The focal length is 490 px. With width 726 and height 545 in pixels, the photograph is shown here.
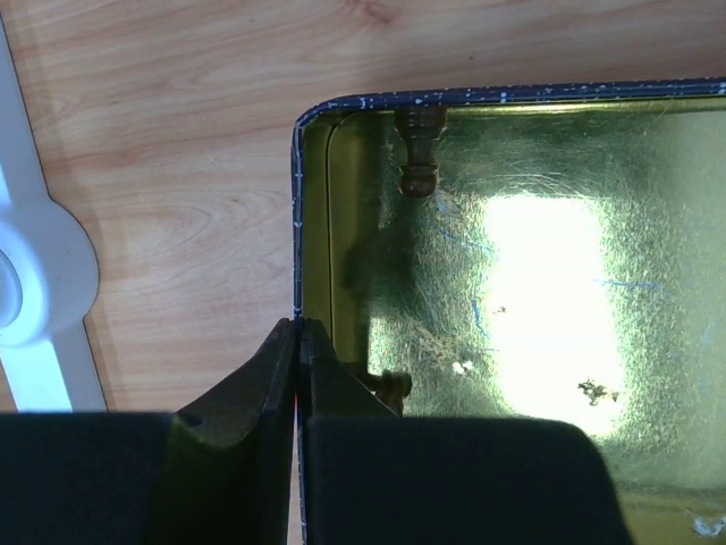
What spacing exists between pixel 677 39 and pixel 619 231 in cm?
5.6

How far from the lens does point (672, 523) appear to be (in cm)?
18.2

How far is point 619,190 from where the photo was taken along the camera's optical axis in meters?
0.155

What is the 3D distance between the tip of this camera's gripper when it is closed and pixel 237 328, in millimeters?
55

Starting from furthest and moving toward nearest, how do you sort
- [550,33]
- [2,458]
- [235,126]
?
1. [235,126]
2. [550,33]
3. [2,458]

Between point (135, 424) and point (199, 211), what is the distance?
159 millimetres

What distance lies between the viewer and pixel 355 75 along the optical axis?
0.521 feet

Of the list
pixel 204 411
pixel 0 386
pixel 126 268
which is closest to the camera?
pixel 204 411

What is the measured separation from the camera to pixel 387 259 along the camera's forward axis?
0.169 meters

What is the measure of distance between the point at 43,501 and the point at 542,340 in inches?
6.45

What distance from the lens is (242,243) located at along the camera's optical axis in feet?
0.596

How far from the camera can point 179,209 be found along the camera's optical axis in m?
0.181

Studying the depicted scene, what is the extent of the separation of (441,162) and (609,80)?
53 millimetres

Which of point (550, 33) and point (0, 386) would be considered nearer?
point (550, 33)

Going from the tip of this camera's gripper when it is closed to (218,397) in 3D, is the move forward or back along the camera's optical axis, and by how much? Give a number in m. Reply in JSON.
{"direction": "back", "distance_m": 0.064}

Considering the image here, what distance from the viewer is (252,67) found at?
0.533 ft

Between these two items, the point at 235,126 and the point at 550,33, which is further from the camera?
the point at 235,126

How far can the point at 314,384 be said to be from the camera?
0.299 ft

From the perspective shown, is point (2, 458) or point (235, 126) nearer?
point (2, 458)

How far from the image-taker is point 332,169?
0.534 feet

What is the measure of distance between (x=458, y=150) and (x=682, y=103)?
0.206 feet

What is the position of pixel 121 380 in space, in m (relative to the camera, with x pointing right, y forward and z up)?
(-0.108, 0.209, -0.048)

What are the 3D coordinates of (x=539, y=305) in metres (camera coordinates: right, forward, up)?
(0.058, 0.168, -0.011)

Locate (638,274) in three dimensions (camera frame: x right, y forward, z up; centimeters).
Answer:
(8.7, 16.1, -0.1)

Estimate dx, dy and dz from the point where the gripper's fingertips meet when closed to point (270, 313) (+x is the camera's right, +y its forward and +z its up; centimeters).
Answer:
(-1.7, 4.1, 0.3)

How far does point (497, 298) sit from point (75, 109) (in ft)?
0.557

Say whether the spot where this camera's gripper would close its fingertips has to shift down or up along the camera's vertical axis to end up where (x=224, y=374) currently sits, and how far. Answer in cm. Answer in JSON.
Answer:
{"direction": "down", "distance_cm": 2.4}
